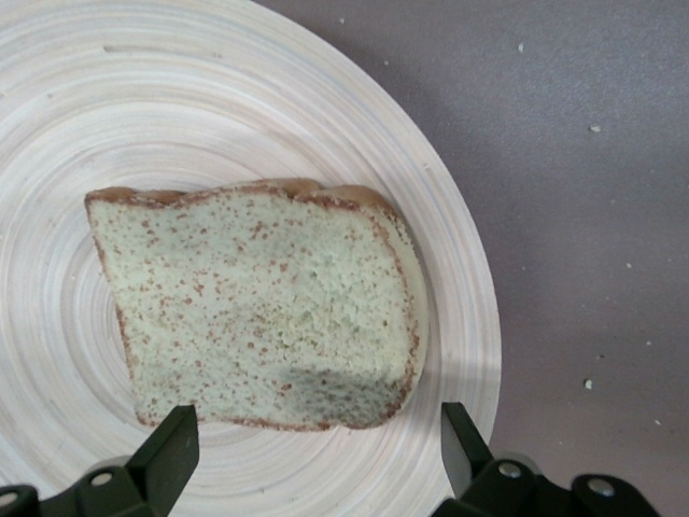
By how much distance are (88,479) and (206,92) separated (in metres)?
0.136

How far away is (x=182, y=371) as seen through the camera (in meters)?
0.188

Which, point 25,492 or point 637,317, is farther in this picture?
point 637,317

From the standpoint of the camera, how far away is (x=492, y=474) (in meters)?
0.103

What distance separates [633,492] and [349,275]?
10.0 cm

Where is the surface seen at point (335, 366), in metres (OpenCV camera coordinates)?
(-0.005, 0.043, 0.168)

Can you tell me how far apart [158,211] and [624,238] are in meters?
0.197

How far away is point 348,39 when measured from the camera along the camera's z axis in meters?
0.178

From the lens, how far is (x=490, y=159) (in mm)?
180

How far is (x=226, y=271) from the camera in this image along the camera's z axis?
0.169 m

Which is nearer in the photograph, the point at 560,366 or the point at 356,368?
the point at 356,368

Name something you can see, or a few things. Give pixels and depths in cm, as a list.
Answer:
- plate [215, 96]: 16.4 cm
- bread [264, 307]: 16.9 cm

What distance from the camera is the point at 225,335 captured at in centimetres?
17.8

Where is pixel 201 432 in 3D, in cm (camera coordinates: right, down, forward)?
(-7.3, 8.7, 20.9)

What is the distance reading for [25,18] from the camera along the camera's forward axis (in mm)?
160

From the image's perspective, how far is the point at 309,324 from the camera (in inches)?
6.55

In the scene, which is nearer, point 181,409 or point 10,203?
point 181,409

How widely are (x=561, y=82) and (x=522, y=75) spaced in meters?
0.016
